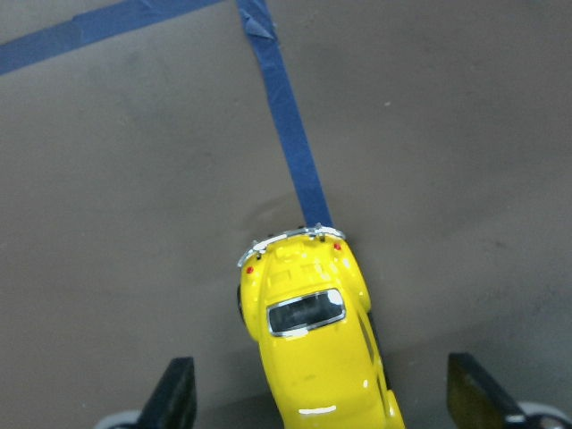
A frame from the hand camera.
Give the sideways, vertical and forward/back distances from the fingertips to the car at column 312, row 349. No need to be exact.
Left: 0.00 meters / up: 0.02 meters / back: 0.02 meters.
